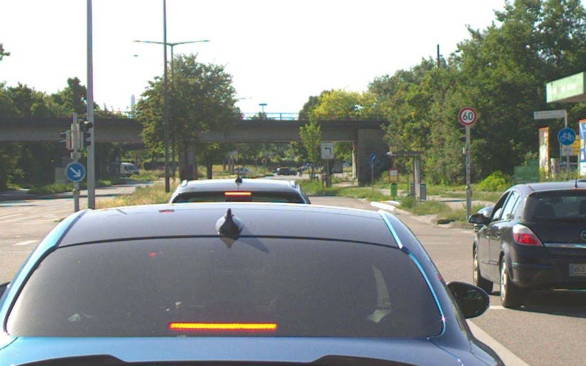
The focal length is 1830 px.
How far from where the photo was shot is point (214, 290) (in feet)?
15.3

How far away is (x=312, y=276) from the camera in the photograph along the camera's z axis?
17.0ft

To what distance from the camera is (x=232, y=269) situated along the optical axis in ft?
16.7

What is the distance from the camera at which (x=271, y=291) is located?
4.73 meters

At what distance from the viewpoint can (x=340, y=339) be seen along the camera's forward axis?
15.2ft

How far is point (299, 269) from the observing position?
5.16m

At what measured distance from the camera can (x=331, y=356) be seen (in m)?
4.86

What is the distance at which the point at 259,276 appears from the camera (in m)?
5.16
